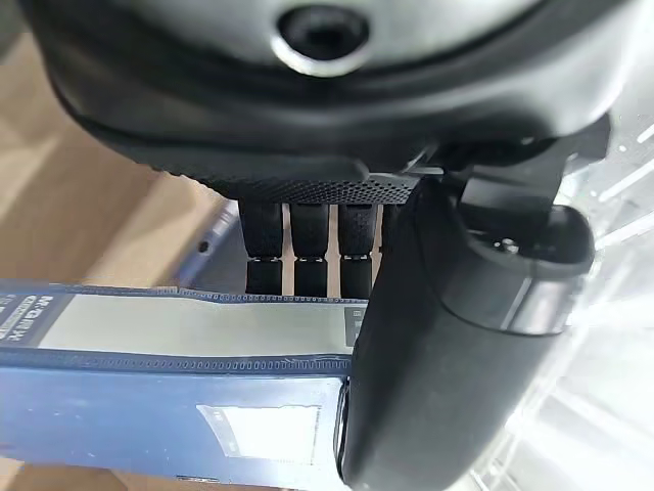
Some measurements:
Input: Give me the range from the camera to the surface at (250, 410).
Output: 0.108 meters
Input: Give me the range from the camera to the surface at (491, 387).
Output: 0.066 meters
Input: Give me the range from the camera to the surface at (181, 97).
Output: 0.050 meters
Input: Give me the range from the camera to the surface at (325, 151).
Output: 0.055 meters
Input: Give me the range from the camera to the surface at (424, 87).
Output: 0.047 meters
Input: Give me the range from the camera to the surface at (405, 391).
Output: 0.073 meters
